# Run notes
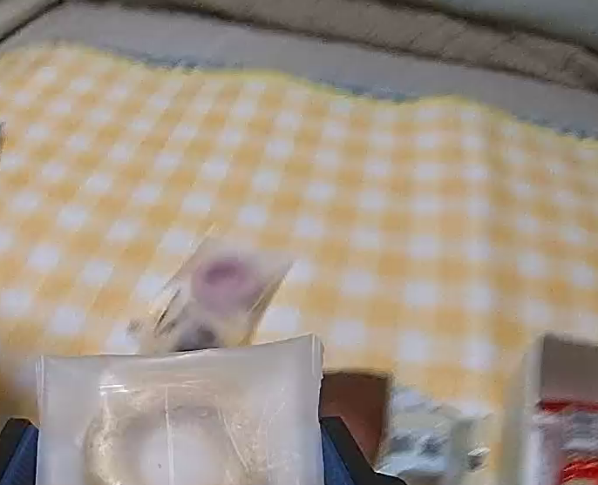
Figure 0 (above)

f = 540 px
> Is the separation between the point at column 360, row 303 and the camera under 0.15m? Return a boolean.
False
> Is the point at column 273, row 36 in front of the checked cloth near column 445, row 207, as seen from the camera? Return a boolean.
False
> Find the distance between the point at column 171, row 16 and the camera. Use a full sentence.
As far as I can tell, the point at column 171, row 16 is 0.630m from the camera.
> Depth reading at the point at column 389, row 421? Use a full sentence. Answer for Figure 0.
The z-distance from the camera to the point at column 389, row 421 is 0.226m.
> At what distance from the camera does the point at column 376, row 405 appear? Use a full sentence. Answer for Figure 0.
From the lens, the point at column 376, row 405 is about 0.249m away.
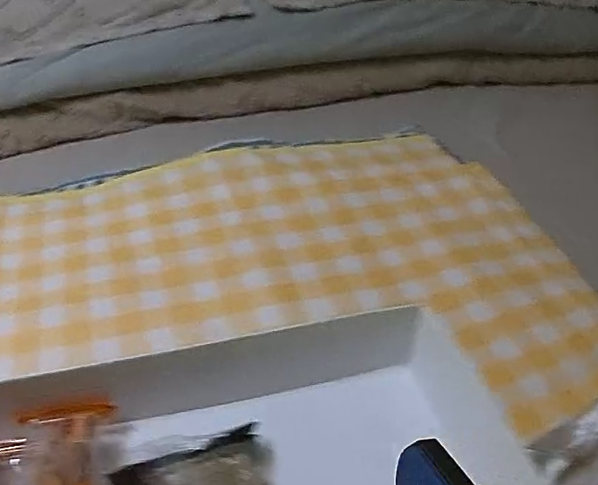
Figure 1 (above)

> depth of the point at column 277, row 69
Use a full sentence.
The photo places the point at column 277, row 69 at a depth of 0.703m.
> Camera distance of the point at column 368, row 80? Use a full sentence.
The point at column 368, row 80 lies at roughly 0.739m from the camera.
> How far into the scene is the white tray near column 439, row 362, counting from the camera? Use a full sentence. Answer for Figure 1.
The white tray near column 439, row 362 sits 0.320m from the camera.
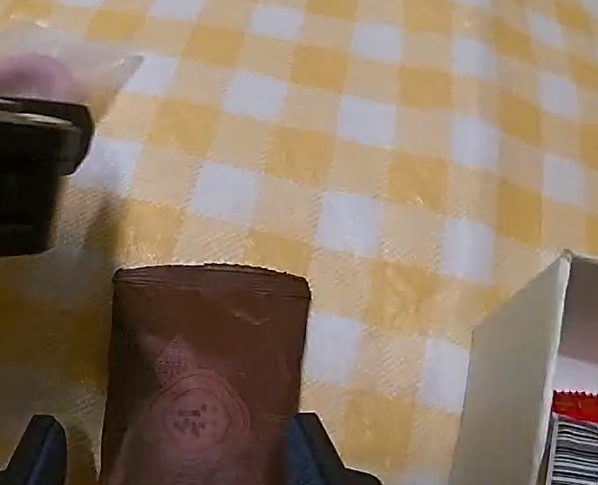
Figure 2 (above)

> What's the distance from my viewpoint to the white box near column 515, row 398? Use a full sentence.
The white box near column 515, row 398 lies at roughly 0.110m from the camera.
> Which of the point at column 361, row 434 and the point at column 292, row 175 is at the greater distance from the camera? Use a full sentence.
Comparing the point at column 361, row 434 with the point at column 292, row 175, the object at greater depth is the point at column 292, row 175.
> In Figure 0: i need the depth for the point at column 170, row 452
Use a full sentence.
From where the picture was taken, the point at column 170, row 452 is about 0.110m away.
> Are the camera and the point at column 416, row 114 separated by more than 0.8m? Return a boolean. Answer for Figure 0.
False
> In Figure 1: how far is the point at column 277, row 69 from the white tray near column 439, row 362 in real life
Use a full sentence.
The direct distance between the white tray near column 439, row 362 and the point at column 277, row 69 works out to 0.503m.
